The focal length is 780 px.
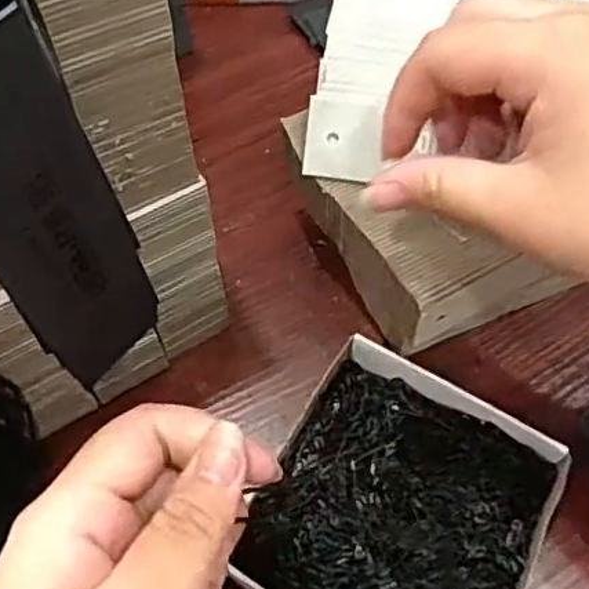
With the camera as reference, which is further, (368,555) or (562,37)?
(368,555)

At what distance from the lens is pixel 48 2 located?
0.608 feet

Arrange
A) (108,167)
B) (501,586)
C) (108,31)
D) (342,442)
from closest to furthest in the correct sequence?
(108,31) → (108,167) → (501,586) → (342,442)

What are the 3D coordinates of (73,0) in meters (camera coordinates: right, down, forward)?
(-0.054, -0.072, 0.189)

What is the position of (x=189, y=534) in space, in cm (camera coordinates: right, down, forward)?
(-2.7, 6.1, 20.3)

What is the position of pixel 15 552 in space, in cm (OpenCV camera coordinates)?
(-7.0, 6.5, 20.1)

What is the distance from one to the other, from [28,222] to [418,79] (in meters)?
0.126

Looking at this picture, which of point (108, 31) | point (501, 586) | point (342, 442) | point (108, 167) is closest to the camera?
point (108, 31)

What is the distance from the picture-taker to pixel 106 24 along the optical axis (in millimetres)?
200

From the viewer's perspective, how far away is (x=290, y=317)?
0.366 metres

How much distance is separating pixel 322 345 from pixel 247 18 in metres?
0.203

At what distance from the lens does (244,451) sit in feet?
0.727

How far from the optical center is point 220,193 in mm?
392

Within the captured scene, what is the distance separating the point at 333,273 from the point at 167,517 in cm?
18.8

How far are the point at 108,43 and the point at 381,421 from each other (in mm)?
188

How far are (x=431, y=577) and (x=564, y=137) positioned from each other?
168 millimetres

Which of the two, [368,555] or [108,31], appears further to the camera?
[368,555]

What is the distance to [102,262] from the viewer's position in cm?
21.1

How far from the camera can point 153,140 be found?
242mm

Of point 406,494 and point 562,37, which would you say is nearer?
point 562,37

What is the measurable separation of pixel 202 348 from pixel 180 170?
0.389 feet

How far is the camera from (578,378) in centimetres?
34.7

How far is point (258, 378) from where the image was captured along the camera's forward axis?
1.142ft
